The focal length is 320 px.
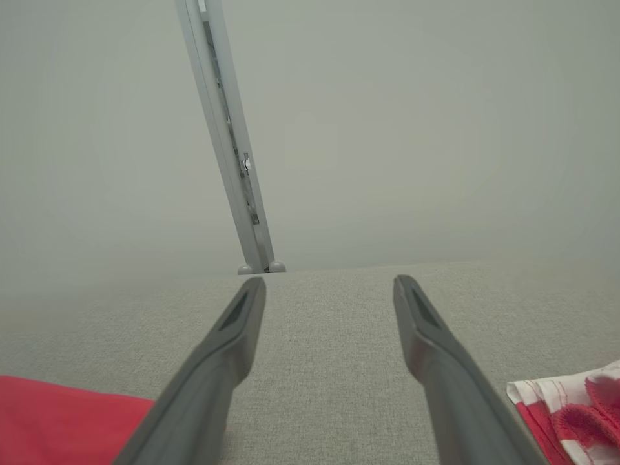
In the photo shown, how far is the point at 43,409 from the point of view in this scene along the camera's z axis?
0.728 feet

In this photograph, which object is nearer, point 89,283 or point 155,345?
point 155,345

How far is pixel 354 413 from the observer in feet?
0.766

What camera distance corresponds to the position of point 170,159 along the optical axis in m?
0.725

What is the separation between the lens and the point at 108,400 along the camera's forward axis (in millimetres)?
233

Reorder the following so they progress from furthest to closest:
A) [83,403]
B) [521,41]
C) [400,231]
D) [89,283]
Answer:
[89,283], [400,231], [521,41], [83,403]

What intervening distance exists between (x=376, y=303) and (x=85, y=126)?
0.737m

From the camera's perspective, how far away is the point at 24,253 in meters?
0.890

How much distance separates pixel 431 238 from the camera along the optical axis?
2.345ft

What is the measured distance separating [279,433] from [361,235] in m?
0.553

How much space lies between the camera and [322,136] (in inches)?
26.32

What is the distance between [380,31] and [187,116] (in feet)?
1.338

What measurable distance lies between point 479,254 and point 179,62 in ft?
2.443

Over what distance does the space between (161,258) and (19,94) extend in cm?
45.4

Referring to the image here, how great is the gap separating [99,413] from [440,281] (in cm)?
36.9

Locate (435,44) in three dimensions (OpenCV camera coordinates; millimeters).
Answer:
(223, -334, 573)

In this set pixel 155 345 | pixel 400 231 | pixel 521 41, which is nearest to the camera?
pixel 155 345

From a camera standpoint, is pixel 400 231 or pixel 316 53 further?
pixel 400 231

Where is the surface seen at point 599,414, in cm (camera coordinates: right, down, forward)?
(17.9, 11.2, 17.3)

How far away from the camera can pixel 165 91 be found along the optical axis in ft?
2.203

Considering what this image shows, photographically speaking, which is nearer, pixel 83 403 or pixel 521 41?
pixel 83 403

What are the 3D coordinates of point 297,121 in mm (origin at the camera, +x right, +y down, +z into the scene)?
(-25, -225, 665)

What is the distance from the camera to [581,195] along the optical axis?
624 millimetres
